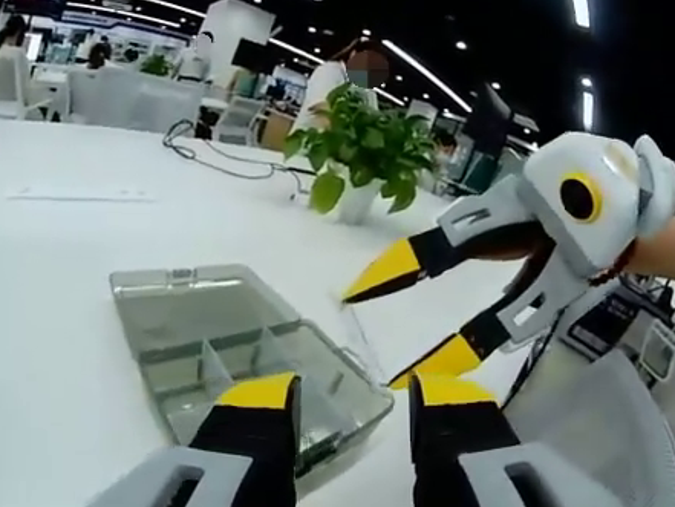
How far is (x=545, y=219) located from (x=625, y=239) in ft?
0.170

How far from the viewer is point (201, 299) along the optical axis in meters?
0.291

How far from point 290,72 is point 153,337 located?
6.187 m

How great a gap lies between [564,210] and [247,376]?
266mm

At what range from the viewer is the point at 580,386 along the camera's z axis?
224 millimetres

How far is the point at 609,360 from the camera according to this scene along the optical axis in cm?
21.3

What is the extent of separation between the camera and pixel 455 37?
12.295ft

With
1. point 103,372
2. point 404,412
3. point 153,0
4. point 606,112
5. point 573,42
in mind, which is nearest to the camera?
point 103,372

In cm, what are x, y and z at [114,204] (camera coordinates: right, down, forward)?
(-35.8, -7.1, 42.1)

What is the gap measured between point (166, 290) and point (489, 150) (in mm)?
2067

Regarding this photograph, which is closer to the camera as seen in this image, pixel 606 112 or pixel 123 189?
pixel 123 189

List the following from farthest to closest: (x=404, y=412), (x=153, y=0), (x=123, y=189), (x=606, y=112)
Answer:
1. (x=153, y=0)
2. (x=606, y=112)
3. (x=123, y=189)
4. (x=404, y=412)

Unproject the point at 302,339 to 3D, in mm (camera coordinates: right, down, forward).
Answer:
(-32, 78, 286)

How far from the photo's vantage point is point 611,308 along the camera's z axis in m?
1.996

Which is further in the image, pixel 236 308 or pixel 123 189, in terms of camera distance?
pixel 123 189

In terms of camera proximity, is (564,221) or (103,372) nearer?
(564,221)

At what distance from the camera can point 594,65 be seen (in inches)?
98.18

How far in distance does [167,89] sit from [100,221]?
2.817 ft

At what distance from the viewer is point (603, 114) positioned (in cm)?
325.7

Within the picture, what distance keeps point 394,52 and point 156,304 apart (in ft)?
18.913

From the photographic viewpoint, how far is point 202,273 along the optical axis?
324 mm

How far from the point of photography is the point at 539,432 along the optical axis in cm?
21.7

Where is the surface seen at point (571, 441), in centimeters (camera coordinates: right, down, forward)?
(18.2, 15.5, 17.3)
